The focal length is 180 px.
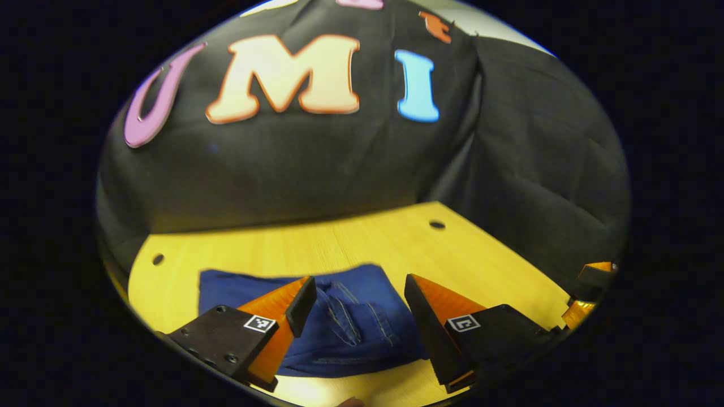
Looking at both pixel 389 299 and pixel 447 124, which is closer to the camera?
pixel 389 299

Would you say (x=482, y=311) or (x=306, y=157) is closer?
(x=482, y=311)

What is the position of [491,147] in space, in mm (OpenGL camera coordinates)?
(444, 228, -466)

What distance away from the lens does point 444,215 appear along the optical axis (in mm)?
536

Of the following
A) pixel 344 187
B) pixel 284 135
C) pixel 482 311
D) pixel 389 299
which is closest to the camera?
pixel 482 311

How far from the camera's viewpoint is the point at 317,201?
1.496ft

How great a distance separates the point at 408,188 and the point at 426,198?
106mm

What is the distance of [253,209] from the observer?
40.0cm

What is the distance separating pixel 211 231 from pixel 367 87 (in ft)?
1.922

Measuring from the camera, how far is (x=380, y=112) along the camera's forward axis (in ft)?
1.248

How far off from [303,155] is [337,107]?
148 millimetres

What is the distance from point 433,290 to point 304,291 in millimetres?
92

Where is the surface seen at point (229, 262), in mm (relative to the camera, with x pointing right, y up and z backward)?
(-303, -147, -318)

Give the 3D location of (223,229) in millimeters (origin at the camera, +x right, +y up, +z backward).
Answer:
(-378, -73, -389)

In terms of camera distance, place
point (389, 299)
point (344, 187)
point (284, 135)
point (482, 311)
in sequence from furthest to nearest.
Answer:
point (344, 187) > point (284, 135) > point (389, 299) > point (482, 311)

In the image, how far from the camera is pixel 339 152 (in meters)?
0.405

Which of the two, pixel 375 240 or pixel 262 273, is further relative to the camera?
pixel 375 240

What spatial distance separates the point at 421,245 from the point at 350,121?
36.9cm

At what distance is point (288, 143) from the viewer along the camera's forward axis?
1.137 ft

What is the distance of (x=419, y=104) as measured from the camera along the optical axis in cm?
39.4

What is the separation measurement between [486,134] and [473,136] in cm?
5.3

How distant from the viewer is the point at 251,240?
399 millimetres

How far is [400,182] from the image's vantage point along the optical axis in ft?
1.682
